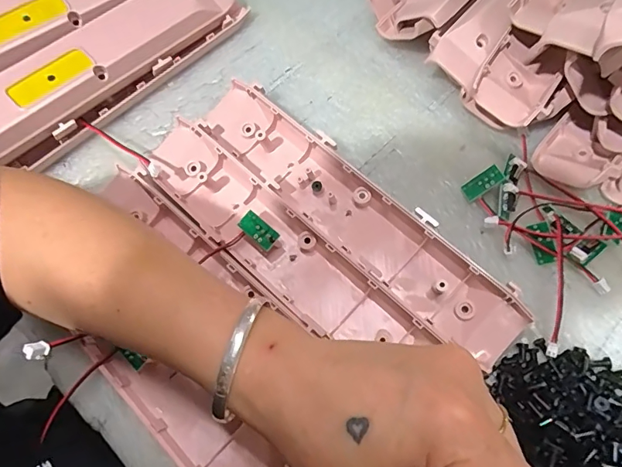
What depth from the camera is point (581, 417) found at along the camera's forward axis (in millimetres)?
264

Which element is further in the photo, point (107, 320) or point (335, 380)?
point (107, 320)

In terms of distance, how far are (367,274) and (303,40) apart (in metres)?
0.224

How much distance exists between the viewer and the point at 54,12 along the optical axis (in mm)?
358

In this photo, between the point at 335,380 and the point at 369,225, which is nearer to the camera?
the point at 335,380

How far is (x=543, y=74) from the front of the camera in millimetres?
342

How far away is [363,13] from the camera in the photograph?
0.413 m

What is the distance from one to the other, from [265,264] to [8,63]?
24.5 centimetres

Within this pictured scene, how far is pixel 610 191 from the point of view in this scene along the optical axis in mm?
331

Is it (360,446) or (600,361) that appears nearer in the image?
(360,446)

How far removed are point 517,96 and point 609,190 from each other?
9.7 centimetres

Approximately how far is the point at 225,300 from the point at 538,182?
25.6cm

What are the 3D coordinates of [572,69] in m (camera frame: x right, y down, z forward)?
(0.170, -0.107, 0.293)

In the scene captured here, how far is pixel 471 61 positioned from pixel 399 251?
15.6cm

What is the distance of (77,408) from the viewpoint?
28.7cm

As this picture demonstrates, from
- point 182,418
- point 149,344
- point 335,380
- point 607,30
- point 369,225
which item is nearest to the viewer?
point 335,380

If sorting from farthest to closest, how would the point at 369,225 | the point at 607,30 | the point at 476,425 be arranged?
the point at 369,225, the point at 607,30, the point at 476,425

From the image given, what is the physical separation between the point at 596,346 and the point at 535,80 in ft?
0.644

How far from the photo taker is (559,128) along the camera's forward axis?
358 millimetres

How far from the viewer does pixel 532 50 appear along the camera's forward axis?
1.087 feet

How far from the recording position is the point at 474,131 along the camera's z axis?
359 mm

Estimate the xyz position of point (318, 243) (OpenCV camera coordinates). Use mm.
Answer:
(5, 7, 314)

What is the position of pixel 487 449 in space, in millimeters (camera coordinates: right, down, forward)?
(57, 70, 145)
